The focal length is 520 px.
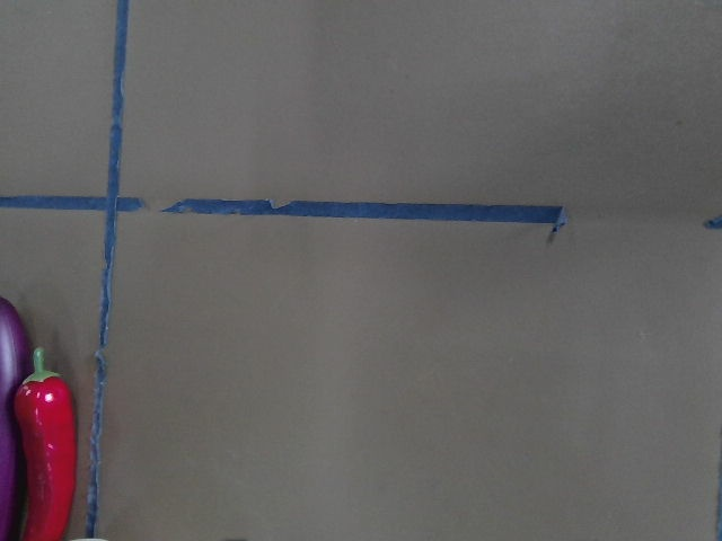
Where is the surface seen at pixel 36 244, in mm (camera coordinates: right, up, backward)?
(-249, 19, -398)

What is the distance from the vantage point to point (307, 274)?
0.340m

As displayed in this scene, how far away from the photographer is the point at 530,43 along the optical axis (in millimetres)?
306

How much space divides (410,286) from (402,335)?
0.100 ft

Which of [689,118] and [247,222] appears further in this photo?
[247,222]

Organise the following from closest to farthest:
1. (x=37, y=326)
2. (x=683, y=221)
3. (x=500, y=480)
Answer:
(x=683, y=221) → (x=500, y=480) → (x=37, y=326)

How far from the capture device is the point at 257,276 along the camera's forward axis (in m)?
0.349

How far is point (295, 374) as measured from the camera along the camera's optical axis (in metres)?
0.341

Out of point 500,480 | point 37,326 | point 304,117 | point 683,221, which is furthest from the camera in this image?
point 37,326

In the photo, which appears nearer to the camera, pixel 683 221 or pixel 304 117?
pixel 683 221

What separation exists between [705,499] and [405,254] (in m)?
0.211

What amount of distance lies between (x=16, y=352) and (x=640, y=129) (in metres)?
0.434

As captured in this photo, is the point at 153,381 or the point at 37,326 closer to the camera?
the point at 153,381

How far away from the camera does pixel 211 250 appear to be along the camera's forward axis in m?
0.358

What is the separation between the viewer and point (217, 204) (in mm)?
358

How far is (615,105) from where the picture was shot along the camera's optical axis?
293 mm

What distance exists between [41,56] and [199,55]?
14.0 cm

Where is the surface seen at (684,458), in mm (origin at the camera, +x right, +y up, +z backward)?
(174, -102, -280)

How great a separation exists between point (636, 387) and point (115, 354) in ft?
1.120

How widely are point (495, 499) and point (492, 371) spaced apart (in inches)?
2.96

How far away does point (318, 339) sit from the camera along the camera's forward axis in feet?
1.105

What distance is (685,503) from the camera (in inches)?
11.01

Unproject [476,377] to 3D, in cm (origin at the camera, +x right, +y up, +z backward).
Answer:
(6.8, -6.4, -31.0)
